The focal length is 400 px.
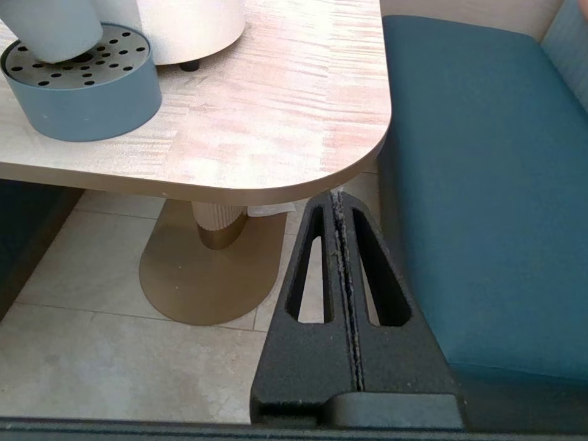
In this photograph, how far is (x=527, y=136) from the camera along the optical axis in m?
0.893

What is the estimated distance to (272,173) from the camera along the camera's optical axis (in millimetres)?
330

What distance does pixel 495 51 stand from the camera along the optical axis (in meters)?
1.154

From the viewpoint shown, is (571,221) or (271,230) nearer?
(571,221)

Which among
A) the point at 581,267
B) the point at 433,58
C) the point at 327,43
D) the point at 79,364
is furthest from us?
the point at 433,58

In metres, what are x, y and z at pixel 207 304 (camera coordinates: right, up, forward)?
(-0.234, -0.225, 1.058)

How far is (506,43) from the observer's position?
1199 mm

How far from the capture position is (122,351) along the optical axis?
951mm

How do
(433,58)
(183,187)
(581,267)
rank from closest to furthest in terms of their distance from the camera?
(183,187), (581,267), (433,58)

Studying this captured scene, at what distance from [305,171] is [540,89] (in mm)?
998

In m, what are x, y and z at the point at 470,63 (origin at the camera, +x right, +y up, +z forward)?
(0.496, 0.442, 1.103)

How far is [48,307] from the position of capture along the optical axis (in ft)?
3.316

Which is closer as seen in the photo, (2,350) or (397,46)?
(2,350)

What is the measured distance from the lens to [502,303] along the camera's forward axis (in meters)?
0.611

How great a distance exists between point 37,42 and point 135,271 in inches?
34.63

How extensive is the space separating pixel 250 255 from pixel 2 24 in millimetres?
806

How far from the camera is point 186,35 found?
400 millimetres

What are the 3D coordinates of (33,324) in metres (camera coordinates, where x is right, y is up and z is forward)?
(-0.651, -0.260, 0.980)

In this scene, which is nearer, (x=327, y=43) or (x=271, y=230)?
(x=327, y=43)

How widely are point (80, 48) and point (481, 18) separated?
4.744ft

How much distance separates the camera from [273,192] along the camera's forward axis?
323mm

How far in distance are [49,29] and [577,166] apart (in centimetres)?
95.9

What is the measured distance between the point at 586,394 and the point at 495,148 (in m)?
0.499
